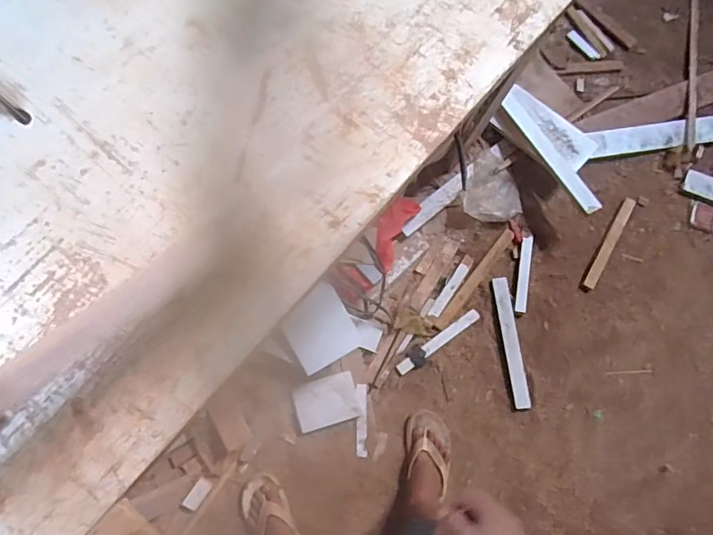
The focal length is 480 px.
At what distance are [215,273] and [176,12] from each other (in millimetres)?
375

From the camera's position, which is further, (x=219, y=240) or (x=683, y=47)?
(x=683, y=47)

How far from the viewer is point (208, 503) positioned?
1.226 metres

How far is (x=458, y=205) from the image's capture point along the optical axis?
1382 mm

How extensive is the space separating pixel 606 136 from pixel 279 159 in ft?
3.970

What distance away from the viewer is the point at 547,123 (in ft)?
4.488

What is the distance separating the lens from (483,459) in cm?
124.7

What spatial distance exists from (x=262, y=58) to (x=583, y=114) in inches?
46.11

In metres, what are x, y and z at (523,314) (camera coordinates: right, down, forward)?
(0.466, 0.132, 1.329)

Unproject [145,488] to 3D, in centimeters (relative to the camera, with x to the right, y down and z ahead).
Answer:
(-52.2, 54.5, 118.0)

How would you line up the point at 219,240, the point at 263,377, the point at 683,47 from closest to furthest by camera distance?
the point at 219,240 → the point at 263,377 → the point at 683,47

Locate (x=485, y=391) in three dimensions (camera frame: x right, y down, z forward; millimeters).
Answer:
(350, 335, 1295)

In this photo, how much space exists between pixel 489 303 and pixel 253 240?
0.926 metres

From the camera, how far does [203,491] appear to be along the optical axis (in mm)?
1219

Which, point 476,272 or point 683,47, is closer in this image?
point 476,272

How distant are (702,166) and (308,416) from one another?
4.440 ft

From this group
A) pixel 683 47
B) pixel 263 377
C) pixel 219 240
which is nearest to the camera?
pixel 219 240

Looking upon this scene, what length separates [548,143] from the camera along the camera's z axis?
133.4 cm

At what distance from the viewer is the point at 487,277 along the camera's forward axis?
1358 millimetres

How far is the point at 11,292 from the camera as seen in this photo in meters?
0.552

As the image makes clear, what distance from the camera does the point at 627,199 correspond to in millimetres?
1360

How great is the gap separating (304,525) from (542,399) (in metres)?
0.702

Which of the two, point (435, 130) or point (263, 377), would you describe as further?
point (263, 377)
